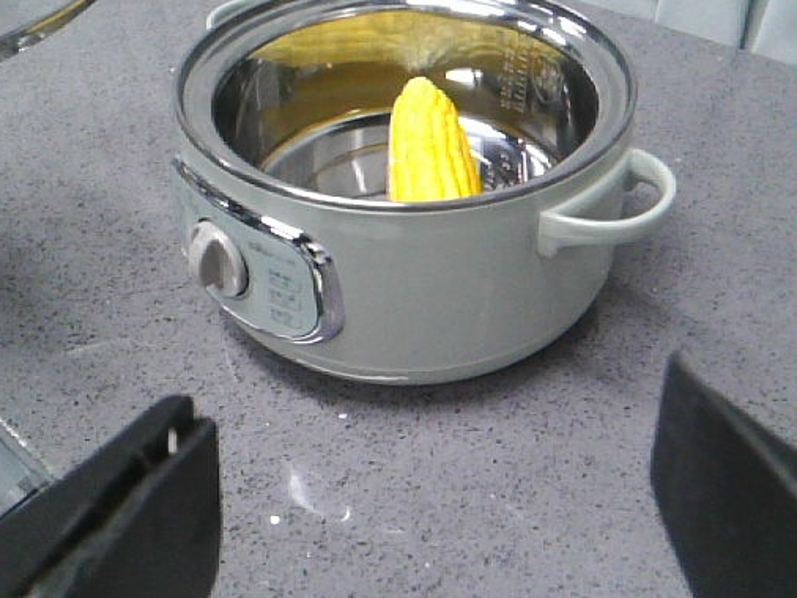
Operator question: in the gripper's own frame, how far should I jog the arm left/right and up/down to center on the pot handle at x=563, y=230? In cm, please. Right by 6.0 cm, down by 4.7 cm.
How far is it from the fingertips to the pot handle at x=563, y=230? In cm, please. 23.2 cm.
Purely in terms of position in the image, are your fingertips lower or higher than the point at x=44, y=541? Higher.
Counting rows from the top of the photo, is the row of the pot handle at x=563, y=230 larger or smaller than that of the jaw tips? Smaller.
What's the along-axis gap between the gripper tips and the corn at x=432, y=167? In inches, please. 11.8 in.
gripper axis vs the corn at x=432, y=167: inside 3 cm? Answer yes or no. No.
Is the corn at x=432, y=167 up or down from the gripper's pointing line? Down.
